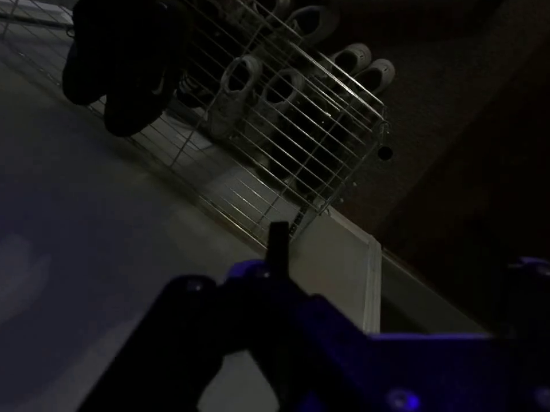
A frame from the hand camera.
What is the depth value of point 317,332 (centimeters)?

roughly 8.8 cm

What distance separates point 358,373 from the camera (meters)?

roughly 0.074 m

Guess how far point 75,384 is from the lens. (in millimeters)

roughly 237 mm

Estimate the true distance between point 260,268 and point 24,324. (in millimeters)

roughly 193 mm

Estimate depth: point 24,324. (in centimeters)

roughly 24.9 cm

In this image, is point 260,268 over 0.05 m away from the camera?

yes

